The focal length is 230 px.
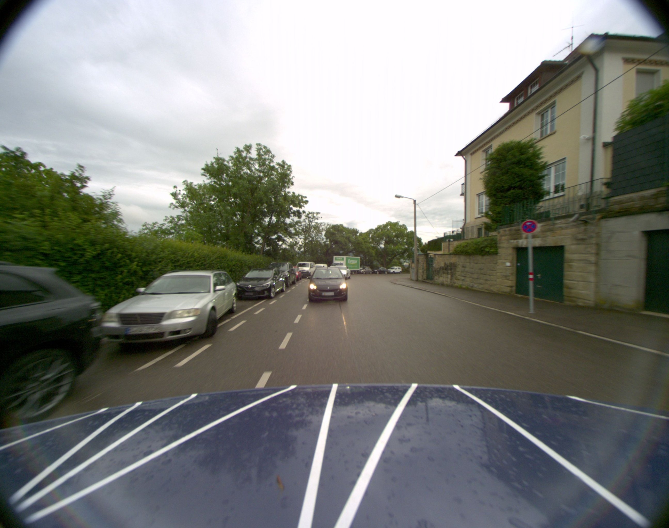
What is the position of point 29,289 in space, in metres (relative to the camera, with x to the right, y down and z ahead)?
(-3.39, 0.26, 2.60)

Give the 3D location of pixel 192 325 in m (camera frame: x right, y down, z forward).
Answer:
(-2.74, 1.13, 4.48)

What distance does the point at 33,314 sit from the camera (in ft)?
8.27

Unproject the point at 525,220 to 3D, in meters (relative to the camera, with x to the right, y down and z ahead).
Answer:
(9.26, -2.26, 11.46)

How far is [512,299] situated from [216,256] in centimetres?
1512

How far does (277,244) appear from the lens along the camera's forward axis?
95.4ft

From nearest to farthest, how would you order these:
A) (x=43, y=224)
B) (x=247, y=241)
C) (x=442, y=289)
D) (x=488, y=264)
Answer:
(x=43, y=224), (x=488, y=264), (x=442, y=289), (x=247, y=241)

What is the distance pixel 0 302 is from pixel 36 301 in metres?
0.27

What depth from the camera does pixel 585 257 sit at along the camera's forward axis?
7.69m

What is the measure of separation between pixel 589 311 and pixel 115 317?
12494 millimetres

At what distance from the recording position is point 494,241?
12056mm

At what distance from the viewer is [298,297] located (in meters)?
12.2

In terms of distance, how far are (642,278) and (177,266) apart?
1586cm

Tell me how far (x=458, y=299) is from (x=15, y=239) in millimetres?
14475

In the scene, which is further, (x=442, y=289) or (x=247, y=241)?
(x=247, y=241)

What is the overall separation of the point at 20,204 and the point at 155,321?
6.97 metres

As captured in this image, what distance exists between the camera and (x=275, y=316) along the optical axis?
25.7 ft

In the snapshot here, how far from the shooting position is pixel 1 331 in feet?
7.41

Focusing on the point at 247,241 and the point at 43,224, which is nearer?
the point at 43,224

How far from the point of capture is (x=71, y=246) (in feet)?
20.8

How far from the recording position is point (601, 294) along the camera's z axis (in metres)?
7.29

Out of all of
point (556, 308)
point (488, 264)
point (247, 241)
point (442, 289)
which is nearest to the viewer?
point (556, 308)

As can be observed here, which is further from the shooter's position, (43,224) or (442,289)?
(442,289)
